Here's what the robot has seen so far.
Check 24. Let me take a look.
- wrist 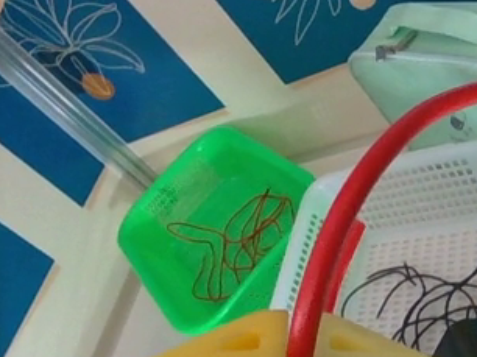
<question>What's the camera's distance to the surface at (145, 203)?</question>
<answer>about 106.2 cm</answer>
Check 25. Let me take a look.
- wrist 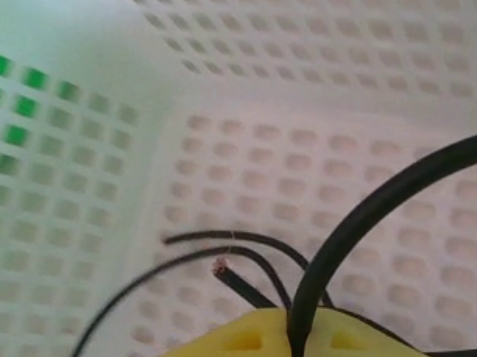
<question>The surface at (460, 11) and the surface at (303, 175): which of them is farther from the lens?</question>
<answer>the surface at (303, 175)</answer>
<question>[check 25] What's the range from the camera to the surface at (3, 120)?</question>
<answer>about 20.4 cm</answer>
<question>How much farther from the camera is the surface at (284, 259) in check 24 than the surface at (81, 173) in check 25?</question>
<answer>50.3 cm</answer>
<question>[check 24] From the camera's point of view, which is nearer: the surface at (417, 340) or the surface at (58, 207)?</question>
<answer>the surface at (417, 340)</answer>
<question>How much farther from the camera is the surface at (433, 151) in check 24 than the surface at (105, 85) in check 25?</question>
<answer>45.7 cm</answer>
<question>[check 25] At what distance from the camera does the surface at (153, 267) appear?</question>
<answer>about 24.3 cm</answer>
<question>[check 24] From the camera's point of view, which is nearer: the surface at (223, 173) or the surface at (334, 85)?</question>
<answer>the surface at (334, 85)</answer>
